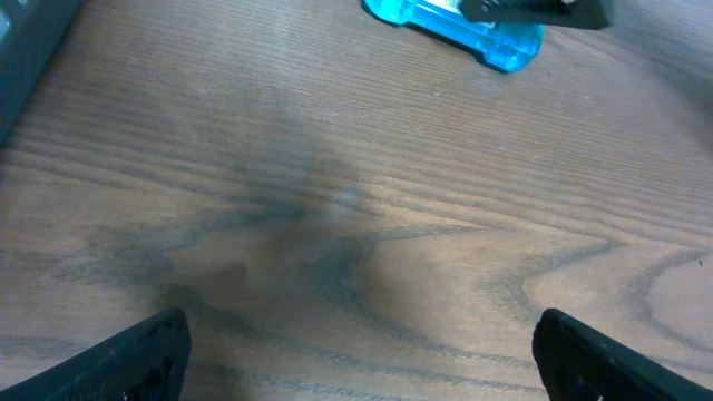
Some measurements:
* **the blue bottle at (508, 40) horizontal side vs hand:** right
* **jaw tips to the blue bottle at (508, 40) forward along the gripper's pointing direction:** 20.5 cm
* **the blue bottle at (508, 40) vertical misalignment, end effector frame:** 6.3 cm up
